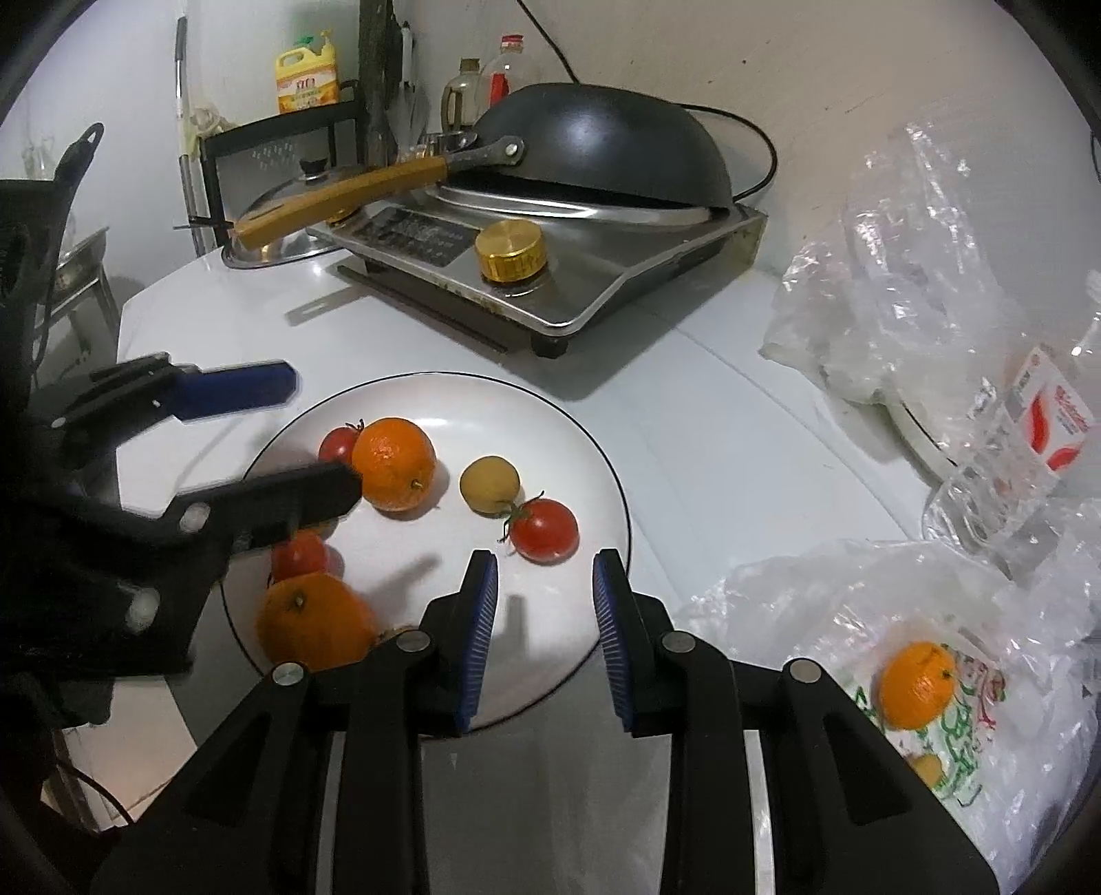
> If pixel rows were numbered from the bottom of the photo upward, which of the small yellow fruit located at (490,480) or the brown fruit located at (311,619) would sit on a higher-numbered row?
The small yellow fruit.
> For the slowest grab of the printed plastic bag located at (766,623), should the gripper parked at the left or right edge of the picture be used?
Left.
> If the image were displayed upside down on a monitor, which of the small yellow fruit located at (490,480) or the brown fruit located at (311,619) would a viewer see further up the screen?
The brown fruit.
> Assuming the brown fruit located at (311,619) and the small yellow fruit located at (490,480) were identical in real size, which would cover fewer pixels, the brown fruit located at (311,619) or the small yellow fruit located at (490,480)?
The small yellow fruit.
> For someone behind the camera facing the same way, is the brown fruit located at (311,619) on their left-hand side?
Yes.
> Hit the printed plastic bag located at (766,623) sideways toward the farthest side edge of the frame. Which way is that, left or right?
Left.
